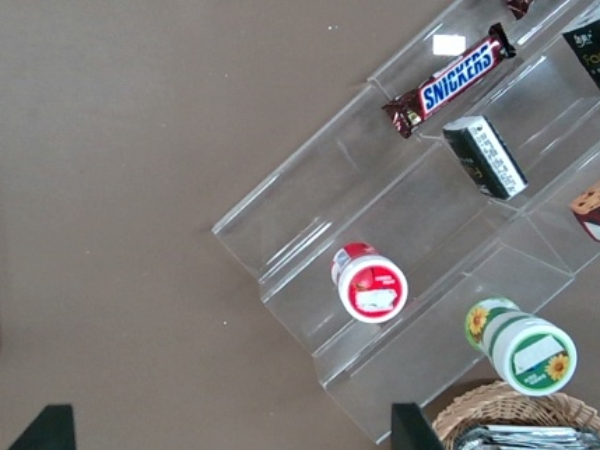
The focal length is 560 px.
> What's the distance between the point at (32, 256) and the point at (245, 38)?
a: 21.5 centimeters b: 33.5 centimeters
b
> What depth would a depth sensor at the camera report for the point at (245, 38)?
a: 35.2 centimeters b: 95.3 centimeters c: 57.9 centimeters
c
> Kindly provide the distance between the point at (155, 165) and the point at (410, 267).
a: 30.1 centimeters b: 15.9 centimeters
a
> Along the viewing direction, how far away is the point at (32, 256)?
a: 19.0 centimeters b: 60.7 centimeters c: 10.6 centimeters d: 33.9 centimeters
b
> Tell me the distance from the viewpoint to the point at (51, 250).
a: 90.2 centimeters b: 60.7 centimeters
b
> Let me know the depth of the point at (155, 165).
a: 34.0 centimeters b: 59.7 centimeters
b
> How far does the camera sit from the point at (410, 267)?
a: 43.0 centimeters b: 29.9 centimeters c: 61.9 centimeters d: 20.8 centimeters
c
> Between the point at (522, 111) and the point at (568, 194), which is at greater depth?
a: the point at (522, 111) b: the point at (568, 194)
a
